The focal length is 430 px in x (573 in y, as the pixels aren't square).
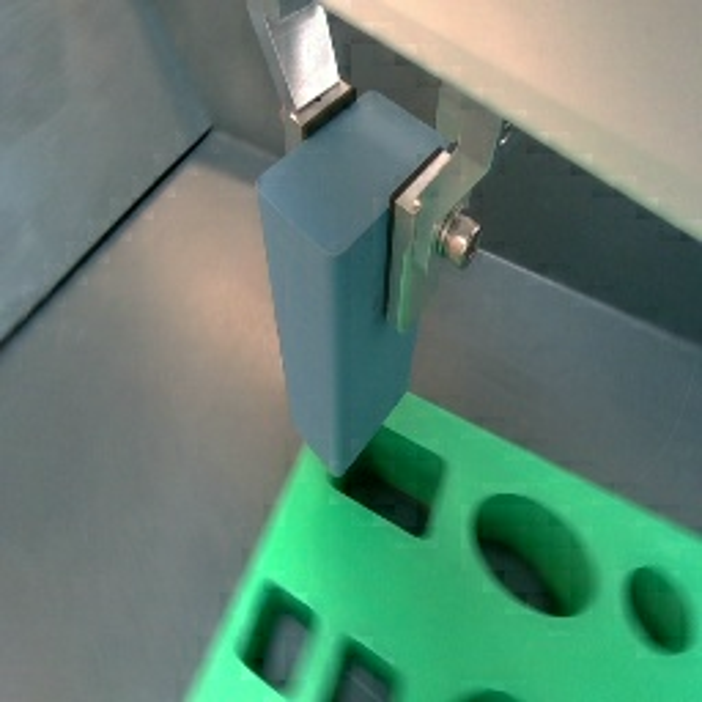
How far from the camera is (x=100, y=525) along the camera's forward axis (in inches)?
10.17

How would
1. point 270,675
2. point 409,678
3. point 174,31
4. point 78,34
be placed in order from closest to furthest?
1. point 409,678
2. point 270,675
3. point 78,34
4. point 174,31

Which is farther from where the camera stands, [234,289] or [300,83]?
[234,289]

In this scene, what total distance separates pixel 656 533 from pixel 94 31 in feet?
1.619

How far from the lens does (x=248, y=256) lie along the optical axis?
35.9 centimetres

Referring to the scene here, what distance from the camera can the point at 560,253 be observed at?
322mm

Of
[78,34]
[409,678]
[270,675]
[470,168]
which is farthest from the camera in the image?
[78,34]

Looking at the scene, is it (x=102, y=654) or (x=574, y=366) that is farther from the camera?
(x=574, y=366)

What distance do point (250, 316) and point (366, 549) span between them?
0.178 meters

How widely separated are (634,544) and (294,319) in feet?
0.585

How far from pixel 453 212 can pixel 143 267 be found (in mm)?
315

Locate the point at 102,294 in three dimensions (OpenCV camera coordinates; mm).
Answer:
(-195, -34, 345)

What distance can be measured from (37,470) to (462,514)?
0.874ft

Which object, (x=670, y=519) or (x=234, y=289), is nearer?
(x=670, y=519)

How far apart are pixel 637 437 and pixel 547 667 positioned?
157 mm

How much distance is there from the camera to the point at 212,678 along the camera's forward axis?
17.6cm

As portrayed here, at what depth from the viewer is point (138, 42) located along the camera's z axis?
15.77 inches

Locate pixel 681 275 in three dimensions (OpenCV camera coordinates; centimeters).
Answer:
(22.8, -3.8, 28.5)

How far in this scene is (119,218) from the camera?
0.387m

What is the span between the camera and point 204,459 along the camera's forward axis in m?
0.276

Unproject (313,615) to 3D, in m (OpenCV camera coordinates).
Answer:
(-0.013, 0.089, 0.190)

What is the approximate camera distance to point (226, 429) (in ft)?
0.939

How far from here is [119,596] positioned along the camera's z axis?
239 millimetres
